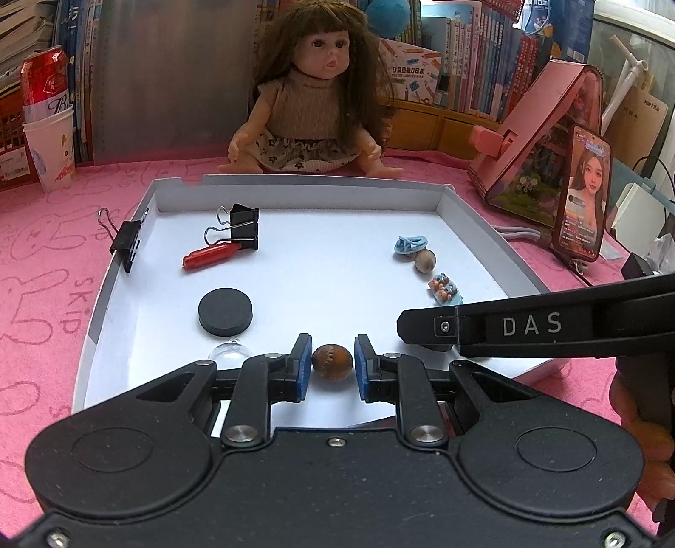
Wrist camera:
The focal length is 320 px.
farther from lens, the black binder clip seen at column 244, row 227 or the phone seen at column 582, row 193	the phone
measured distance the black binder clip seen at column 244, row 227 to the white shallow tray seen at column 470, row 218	218mm
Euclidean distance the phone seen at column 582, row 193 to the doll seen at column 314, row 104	352mm
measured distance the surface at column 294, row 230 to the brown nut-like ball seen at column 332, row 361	147mm
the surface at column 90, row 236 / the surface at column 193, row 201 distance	106mm
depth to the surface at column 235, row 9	297mm
